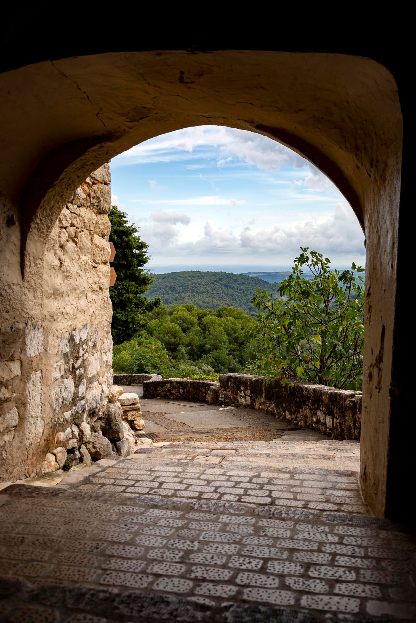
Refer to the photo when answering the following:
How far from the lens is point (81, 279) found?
410 centimetres

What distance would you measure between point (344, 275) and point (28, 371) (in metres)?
5.51

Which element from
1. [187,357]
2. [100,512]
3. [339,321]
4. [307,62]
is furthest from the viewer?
[187,357]

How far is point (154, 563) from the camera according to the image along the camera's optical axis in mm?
2014

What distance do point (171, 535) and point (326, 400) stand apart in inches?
181

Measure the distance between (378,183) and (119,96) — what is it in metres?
1.57

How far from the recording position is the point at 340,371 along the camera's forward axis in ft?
24.8

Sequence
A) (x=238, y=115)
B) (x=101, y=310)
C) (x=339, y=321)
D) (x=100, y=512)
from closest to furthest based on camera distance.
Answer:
(x=100, y=512) < (x=238, y=115) < (x=101, y=310) < (x=339, y=321)

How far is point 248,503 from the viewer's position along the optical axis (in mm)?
2820

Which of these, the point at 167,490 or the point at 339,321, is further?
the point at 339,321

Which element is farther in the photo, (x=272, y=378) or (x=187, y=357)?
(x=187, y=357)

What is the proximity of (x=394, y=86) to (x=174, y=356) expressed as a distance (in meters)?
28.9

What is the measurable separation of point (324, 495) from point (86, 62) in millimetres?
2831

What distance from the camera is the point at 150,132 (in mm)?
3465

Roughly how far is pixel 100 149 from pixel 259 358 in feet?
24.8

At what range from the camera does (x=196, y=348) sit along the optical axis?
106 ft

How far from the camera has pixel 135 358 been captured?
17.8 metres

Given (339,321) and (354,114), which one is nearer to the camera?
(354,114)

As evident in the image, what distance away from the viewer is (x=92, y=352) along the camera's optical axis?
4.32m

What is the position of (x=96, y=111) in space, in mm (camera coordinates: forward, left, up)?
(2926, 685, 1235)

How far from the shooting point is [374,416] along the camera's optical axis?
9.12 feet

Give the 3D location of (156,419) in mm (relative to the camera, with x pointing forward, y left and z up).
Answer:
(8516, 921, -1945)

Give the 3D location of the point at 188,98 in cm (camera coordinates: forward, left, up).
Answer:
(282, 12, 127)
